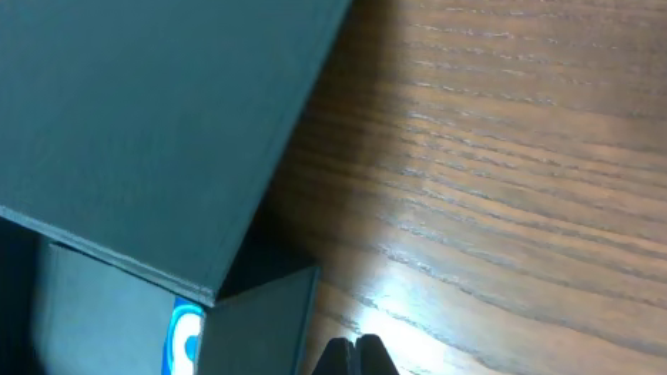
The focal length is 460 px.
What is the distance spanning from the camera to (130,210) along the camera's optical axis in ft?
0.568

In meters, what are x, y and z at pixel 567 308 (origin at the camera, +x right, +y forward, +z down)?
(0.092, 0.176, 0.048)

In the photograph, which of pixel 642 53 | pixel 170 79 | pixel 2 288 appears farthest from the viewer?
pixel 2 288

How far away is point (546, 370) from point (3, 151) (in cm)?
24.6

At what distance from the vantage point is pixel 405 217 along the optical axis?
20.2 centimetres

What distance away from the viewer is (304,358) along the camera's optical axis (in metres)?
0.227

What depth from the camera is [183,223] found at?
0.165 meters

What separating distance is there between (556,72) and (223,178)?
5.21 inches

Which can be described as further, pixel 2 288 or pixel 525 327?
pixel 2 288

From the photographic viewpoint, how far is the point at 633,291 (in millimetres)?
167

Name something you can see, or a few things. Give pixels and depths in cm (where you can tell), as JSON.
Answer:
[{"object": "open lid", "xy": [140, 90], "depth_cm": 19.5}, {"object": "Oreo packet", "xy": [185, 361]}]

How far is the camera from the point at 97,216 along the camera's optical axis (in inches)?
6.93

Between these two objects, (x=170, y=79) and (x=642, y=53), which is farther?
(x=170, y=79)

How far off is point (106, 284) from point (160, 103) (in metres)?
0.143

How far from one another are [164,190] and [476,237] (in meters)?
0.125

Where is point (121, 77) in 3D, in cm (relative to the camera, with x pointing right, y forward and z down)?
(-9.0, 20.1, -4.7)

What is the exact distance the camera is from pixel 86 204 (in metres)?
0.180

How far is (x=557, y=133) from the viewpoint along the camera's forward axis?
0.176 m
